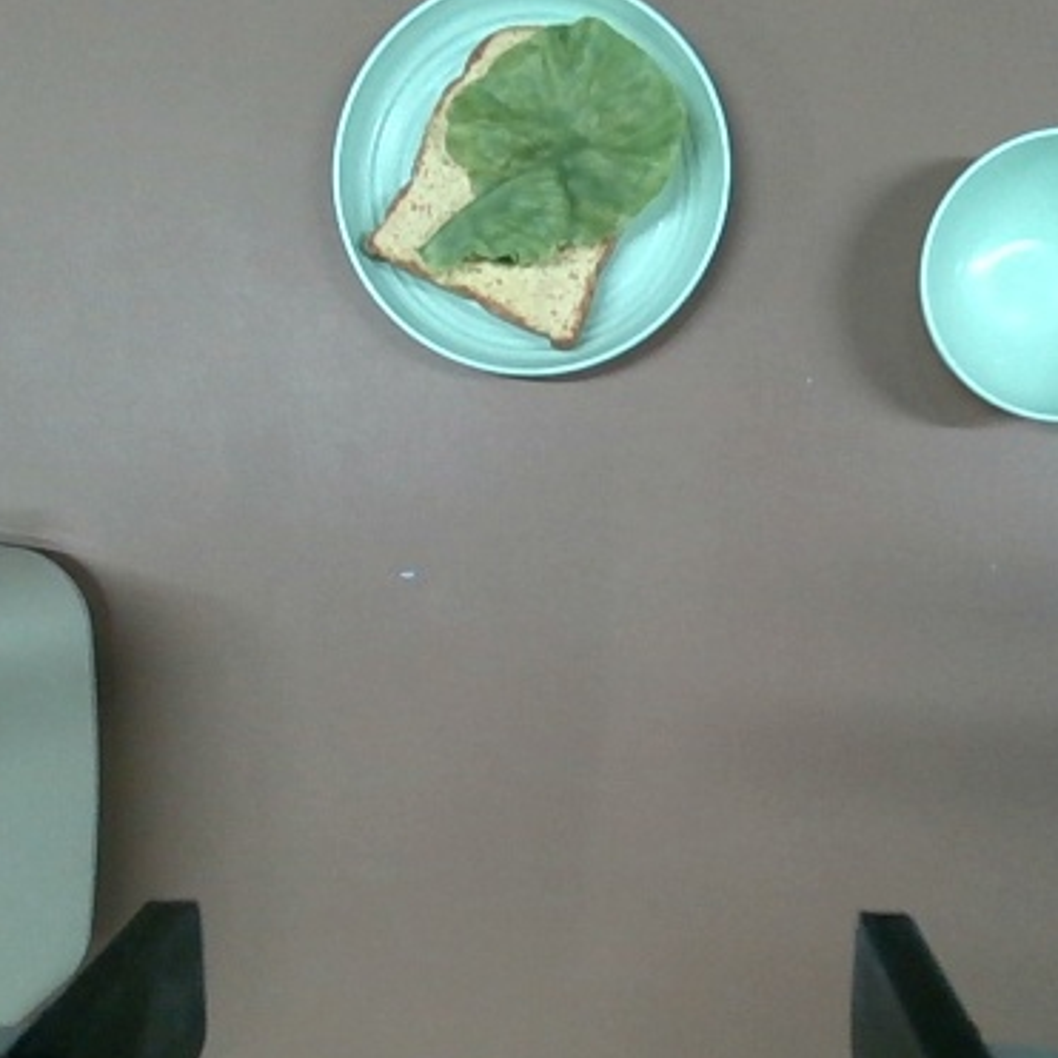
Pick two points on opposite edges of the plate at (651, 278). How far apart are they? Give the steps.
Actual size ≈ 19.8 cm
Edge pixels: (335, 172), (728, 172)
Size in the image = 728 - 335 = 393 px
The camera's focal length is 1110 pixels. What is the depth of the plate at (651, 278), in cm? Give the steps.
Depth = focal length · actual size / size in the image = 1110 · 19.8 / 393 = 55.9 cm
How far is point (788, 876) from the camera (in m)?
0.59
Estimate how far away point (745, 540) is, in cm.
57.6
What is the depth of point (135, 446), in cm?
59.2
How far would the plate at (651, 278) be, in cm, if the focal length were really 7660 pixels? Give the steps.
Depth = focal length · actual size / size in the image = 7660 · 19.8 / 393 = 385.9 cm
